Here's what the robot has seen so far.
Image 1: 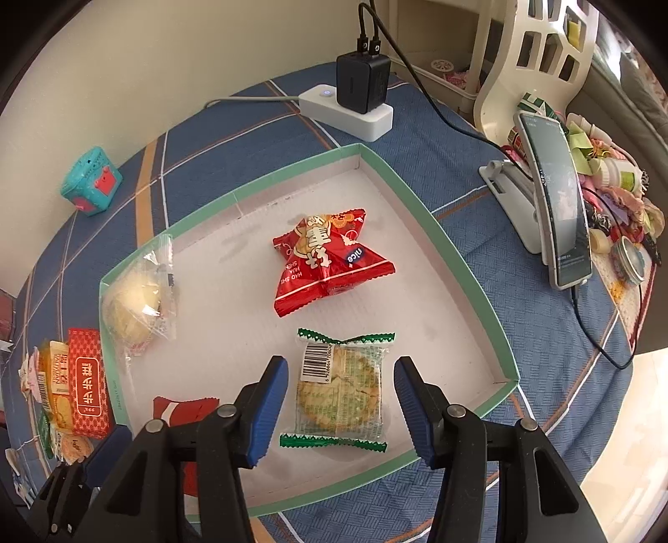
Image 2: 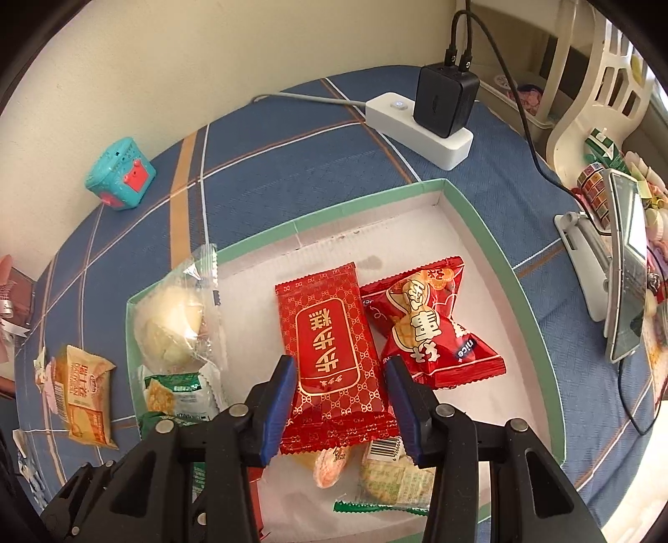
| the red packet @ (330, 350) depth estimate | 5.3 inches |
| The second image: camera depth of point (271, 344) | 6.9 inches |
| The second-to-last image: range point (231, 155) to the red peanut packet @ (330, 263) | 8.4 inches |
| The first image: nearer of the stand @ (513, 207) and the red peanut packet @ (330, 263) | the red peanut packet |
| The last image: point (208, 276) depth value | 6.4 inches |
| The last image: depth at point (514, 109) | 9.7 inches |
